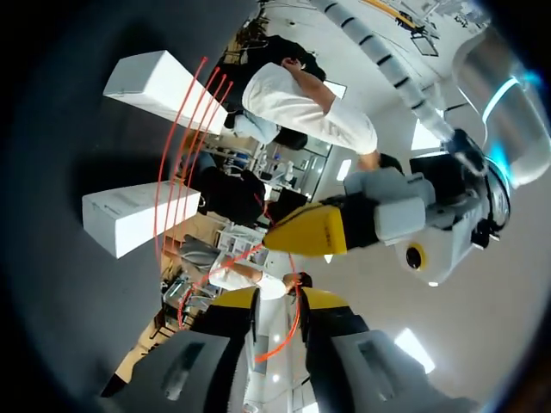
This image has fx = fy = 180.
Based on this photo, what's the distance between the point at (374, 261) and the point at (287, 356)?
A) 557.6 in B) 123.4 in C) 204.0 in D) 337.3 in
B
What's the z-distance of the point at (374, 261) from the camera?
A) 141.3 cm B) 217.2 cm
B
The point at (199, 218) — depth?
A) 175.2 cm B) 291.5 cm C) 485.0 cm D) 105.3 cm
B
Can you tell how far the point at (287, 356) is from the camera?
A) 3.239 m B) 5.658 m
A
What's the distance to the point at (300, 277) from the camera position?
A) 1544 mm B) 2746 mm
A
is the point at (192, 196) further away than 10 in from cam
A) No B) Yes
B
